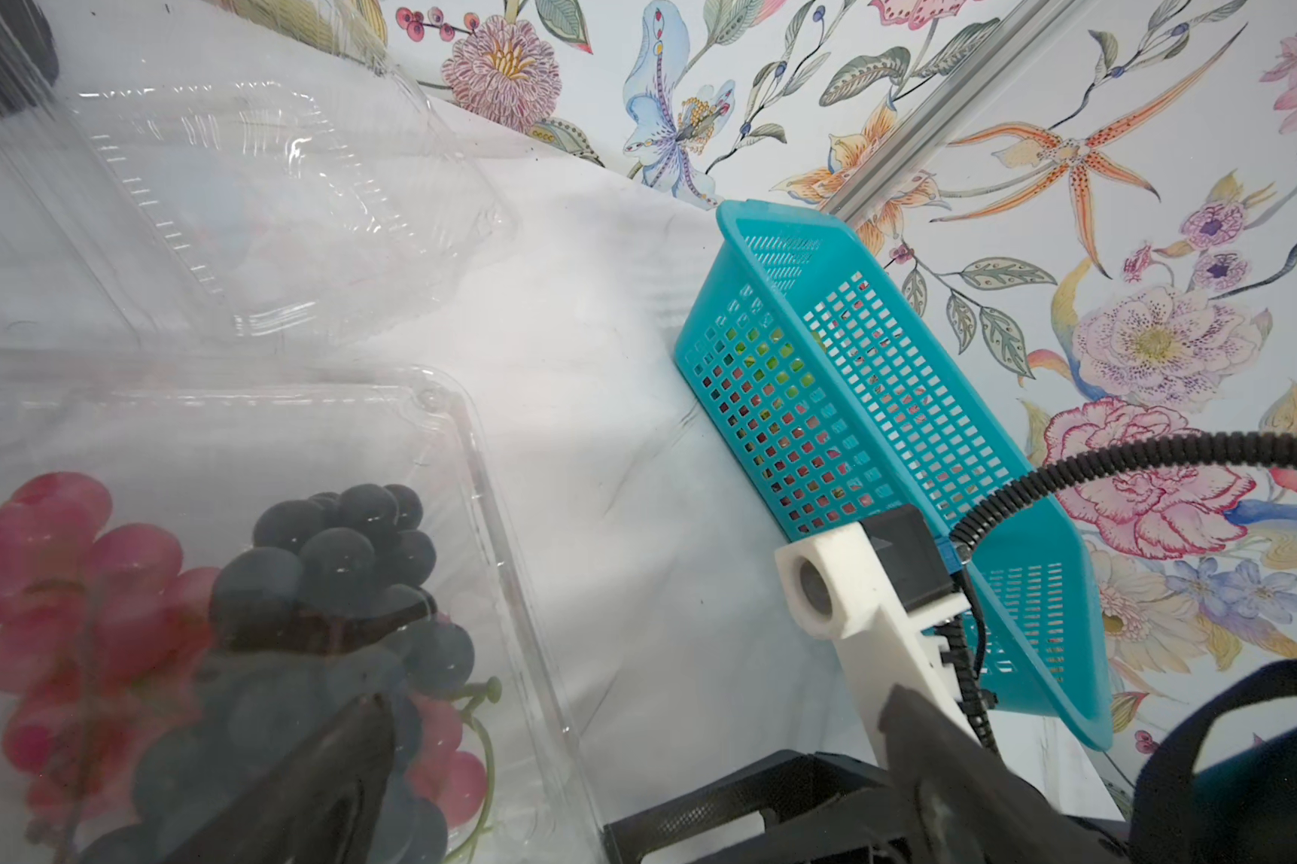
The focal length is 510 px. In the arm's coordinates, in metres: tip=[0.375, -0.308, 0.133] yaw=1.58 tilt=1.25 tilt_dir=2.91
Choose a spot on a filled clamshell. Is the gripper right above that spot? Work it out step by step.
Filled clamshell: at (464, 433)
Where the gripper would land: (433, 795)
Offset right in the picture ≈ -0.022 m (measured in the arm's xy plane; from this camera angle, the point appears right of the landing spot)
Offset up in the picture ≈ 0.137 m
Picture right, in the arm's axes = (cos(yaw), sin(yaw)) = (cos(1.58), sin(1.58)) = (-0.009, 1.000)
Picture up, in the arm's axes = (-sin(yaw), cos(yaw)) = (-1.000, -0.009)
Move = offset right × picture right + offset up × picture up = -0.022 × (-0.009, 1.000) + 0.137 × (-1.000, -0.009) = (-0.137, -0.023) m
Goal = tip + move = (0.375, -0.308) + (-0.137, -0.023) = (0.238, -0.331) m
Distance to move = √((-0.137)² + (-0.023)²) = 0.139 m
Lined up (within 0.02 m)? 0.139 ≥ 0.02, so no
